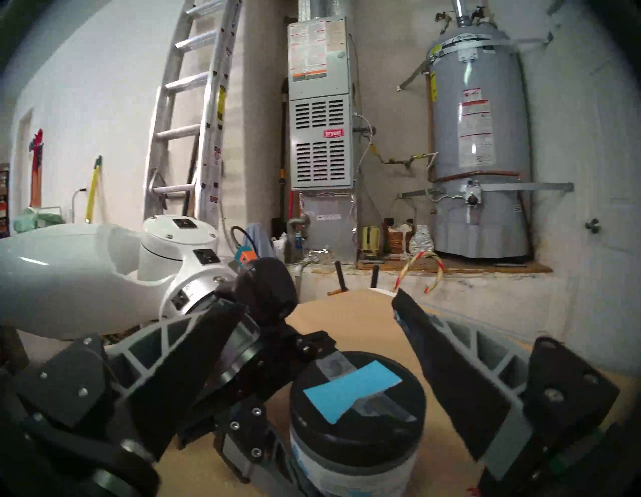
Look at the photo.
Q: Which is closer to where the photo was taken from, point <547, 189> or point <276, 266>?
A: point <276, 266>
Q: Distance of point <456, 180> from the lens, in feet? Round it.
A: 5
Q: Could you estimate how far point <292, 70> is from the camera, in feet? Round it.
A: 4
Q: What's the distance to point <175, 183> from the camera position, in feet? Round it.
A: 5
